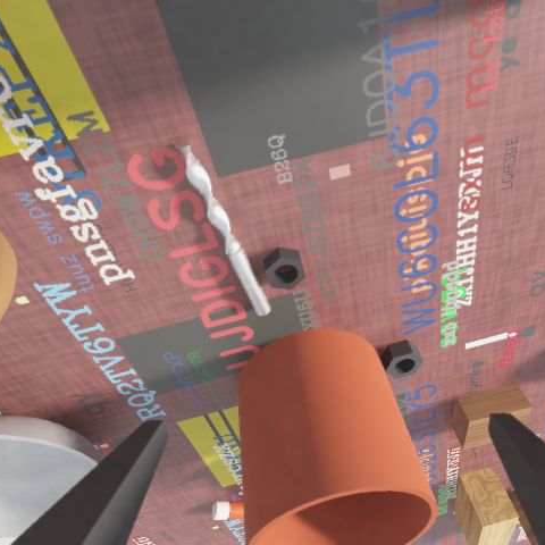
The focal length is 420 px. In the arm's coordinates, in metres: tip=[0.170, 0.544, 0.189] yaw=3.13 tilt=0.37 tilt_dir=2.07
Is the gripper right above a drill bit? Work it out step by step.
Drill bit: pixel (223, 226)
Spot straight below the gripper: (281, 226)
Offset right in the picture ≈ -0.023 m
Offset up in the picture ≈ 0.007 m
Picture right, in the arm's axes = (cos(yaw), sin(yaw)) = (cos(3.13), sin(3.13)) = (-1.000, 0.012)
Picture up, in the arm's axes = (-sin(yaw), cos(yaw)) = (-0.012, -1.000)
Move = offset right * picture right + offset up * picture up = -0.023 * (-1.000, 0.012) + 0.007 * (-0.012, -1.000) = (0.023, -0.007) m
Target = tip + move = (0.170, 0.544) + (0.023, -0.007) = (0.193, 0.537) m
Length of the move = sqrt(0.023^2 + (-0.007)^2) = 0.024 m
Lined up (within 0.02 m)? 0.024 >= 0.02, so no
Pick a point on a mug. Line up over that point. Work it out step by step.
Mug: pixel (327, 447)
Spot straight below the gripper: (281, 226)
Offset right in the picture ≈ 0.006 m
Offset up in the picture ≈ -0.064 m
Picture right, in the arm's axes = (cos(yaw), sin(yaw)) = (cos(3.13), sin(3.13)) = (-1.000, 0.012)
Picture up, in the arm's axes = (-sin(yaw), cos(yaw)) = (-0.012, -1.000)
Move = offset right * picture right + offset up * picture up = 0.006 * (-1.000, 0.012) + (-0.064) * (-0.012, -1.000) = (-0.005, 0.064) m
Target = tip + move = (0.170, 0.544) + (-0.005, 0.064) = (0.165, 0.608) m
Length of the move = sqrt((-0.005)^2 + 0.064^2) = 0.064 m
Lined up before moving (within 0.02 m)? 0.064 >= 0.02, so no
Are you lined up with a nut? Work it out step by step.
Nut: pixel (287, 276)
Spot straight below the gripper: (281, 226)
Offset right in the picture ≈ 0.001 m
Offset up in the picture ≈ -0.024 m
Picture right, in the arm's axes = (cos(yaw), sin(yaw)) = (cos(3.13), sin(3.13)) = (-1.000, 0.012)
Picture up, in the arm's axes = (-sin(yaw), cos(yaw)) = (-0.012, -1.000)
Move = offset right * picture right + offset up * picture up = 0.001 * (-1.000, 0.012) + (-0.024) * (-0.012, -1.000) = (-0.001, 0.024) m
Target = tip + move = (0.170, 0.544) + (-0.001, 0.024) = (0.169, 0.568) m
Length of the move = sqrt((-0.001)^2 + 0.024^2) = 0.024 m
Lined up (within 0.02 m)? 0.024 >= 0.02, so no
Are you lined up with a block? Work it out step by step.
Block: pixel (479, 409)
Spot straight below the gripper: (281, 226)
Offset right in the picture ≈ 0.117 m
Offset up in the picture ≈ -0.147 m
Picture right, in the arm's axes = (cos(yaw), sin(yaw)) = (cos(3.13), sin(3.13)) = (-1.000, 0.012)
Picture up, in the arm's axes = (-sin(yaw), cos(yaw)) = (-0.012, -1.000)
Move = offset right * picture right + offset up * picture up = 0.117 * (-1.000, 0.012) + (-0.147) * (-0.012, -1.000) = (-0.115, 0.148) m
Target = tip + move = (0.170, 0.544) + (-0.115, 0.148) = (0.055, 0.692) m
Length of the move = sqrt((-0.115)^2 + 0.148^2) = 0.187 m
Lined up (within 0.02 m)? 0.187 >= 0.02, so no
